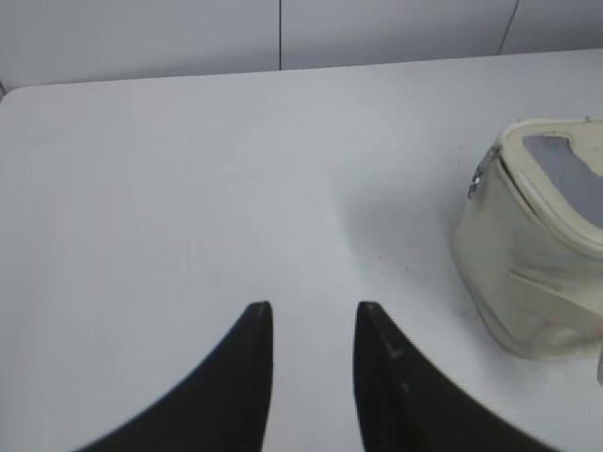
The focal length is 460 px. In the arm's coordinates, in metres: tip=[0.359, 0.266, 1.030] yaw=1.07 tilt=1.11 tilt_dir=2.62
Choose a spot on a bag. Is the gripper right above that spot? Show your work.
Bag: pixel (529, 239)
Going straight down, the gripper lands: below the image
Gap right in the image ≈ 0.167 m
Gap up in the image ≈ 0.157 m
Image right, in the arm's axes = (cos(yaw), sin(yaw)) = (cos(1.07), sin(1.07)) = (0.480, 0.877)
Image up, in the arm's axes = (-sin(yaw), cos(yaw)) = (-0.877, 0.480)
Move = gap right * image right + gap up * image up = 0.167 * (0.480, 0.877) + 0.157 * (-0.877, 0.480) = (-0.058, 0.222) m
New position = tip + move = (0.359, 0.266) + (-0.058, 0.222) = (0.301, 0.488) m
Length of the move = sqrt((-0.058)^2 + 0.222^2) = 0.229 m
Lined up (within 0.02 m)? 0.229 >= 0.02, so no
